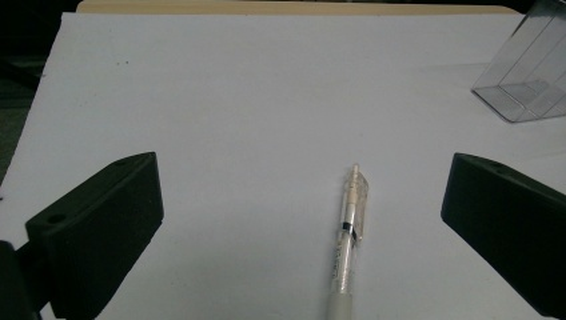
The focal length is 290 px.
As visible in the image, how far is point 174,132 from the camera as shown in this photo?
22.1 cm

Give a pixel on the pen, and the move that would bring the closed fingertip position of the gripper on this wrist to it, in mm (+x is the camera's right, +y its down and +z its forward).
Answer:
(347, 231), offset (30, 42, 69)

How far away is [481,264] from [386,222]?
0.063 meters

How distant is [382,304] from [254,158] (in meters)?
0.125

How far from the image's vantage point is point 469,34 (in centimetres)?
43.0

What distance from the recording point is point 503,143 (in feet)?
0.880

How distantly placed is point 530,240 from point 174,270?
153 millimetres

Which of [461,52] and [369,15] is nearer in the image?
[461,52]

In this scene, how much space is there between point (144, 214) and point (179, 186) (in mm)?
115

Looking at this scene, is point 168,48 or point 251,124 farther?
point 168,48

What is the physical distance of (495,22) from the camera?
0.482 meters

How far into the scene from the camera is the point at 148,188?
82mm

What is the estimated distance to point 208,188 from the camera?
7.60 inches

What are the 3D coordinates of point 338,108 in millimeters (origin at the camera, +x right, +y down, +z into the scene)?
(51, -48, 267)

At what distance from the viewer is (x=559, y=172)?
25.2 centimetres

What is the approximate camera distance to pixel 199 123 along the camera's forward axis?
0.231 meters

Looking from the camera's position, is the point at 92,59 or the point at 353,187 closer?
the point at 353,187

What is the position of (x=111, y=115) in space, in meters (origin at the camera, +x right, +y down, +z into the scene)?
(-0.133, -0.035, 0.223)
